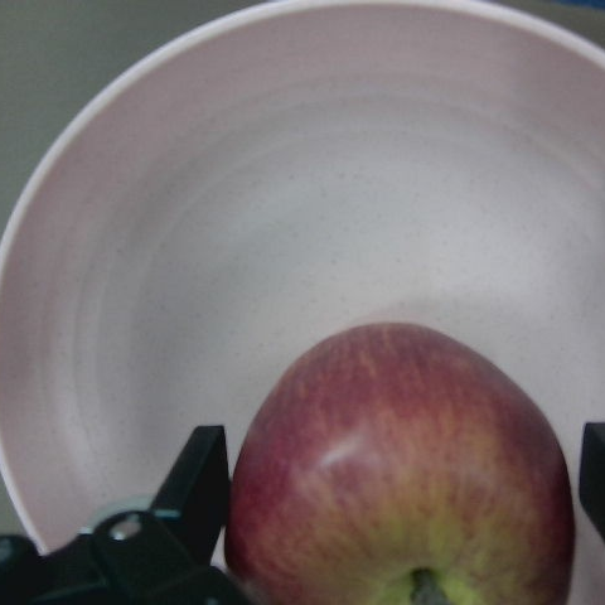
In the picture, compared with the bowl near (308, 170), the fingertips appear lower.
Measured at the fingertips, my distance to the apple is 5.6 centimetres.
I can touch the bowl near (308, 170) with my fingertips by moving 2.5 centimetres left, 7.2 centimetres up and 0.7 centimetres forward.
